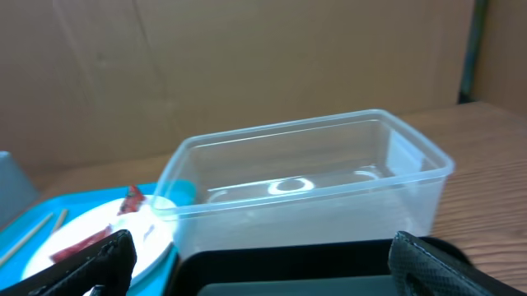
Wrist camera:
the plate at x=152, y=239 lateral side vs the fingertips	Left.
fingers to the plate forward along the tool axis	199 millimetres.
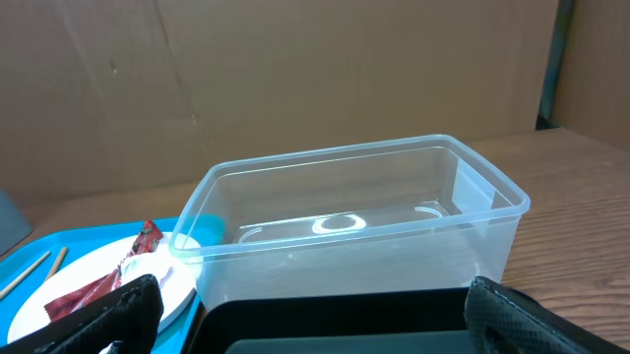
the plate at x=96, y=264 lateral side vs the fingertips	Left.
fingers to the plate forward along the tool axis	241 millimetres.
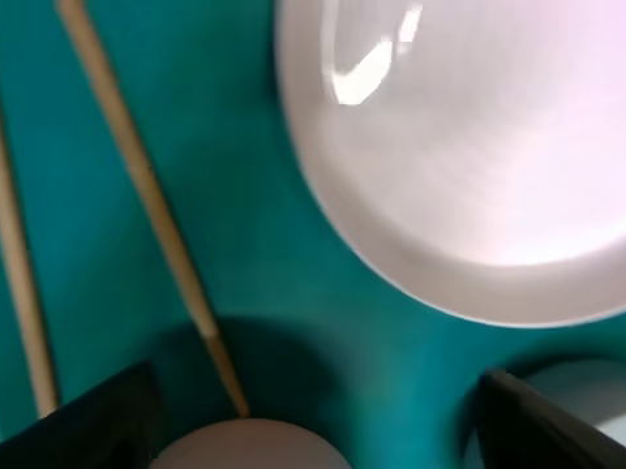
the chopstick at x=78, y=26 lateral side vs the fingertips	Left.
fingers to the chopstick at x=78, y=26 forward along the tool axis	75 millimetres.
